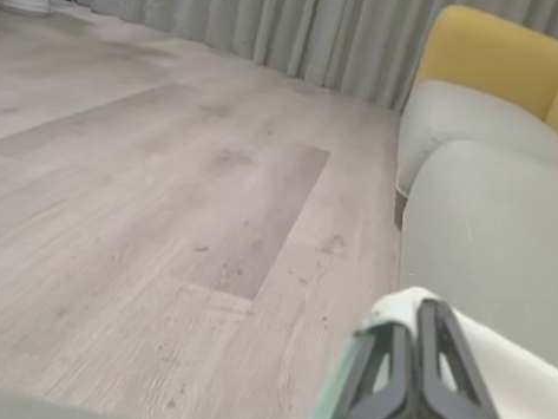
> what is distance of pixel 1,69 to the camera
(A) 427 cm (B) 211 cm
B
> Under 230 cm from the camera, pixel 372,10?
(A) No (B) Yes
A
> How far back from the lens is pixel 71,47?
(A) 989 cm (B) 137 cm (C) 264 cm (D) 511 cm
C
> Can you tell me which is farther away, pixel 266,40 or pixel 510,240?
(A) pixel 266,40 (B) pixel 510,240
A
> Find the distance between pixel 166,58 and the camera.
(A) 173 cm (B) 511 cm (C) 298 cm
C
